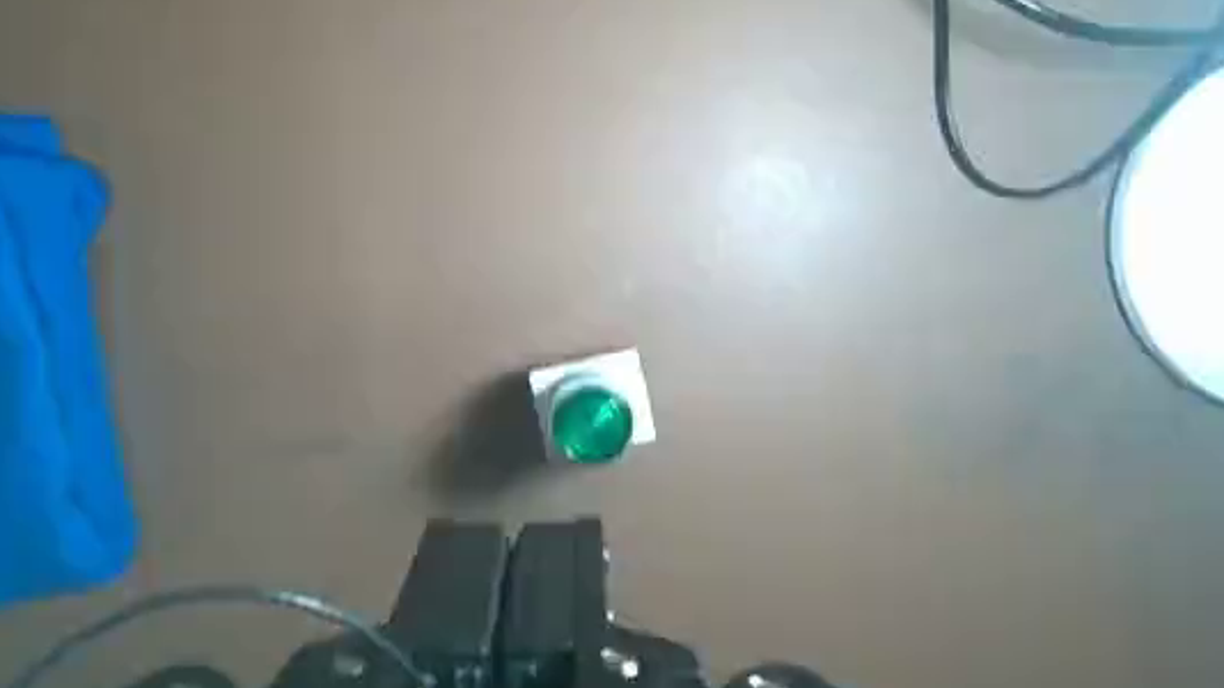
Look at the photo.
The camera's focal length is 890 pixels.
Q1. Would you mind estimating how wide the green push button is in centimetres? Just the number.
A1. 2.4

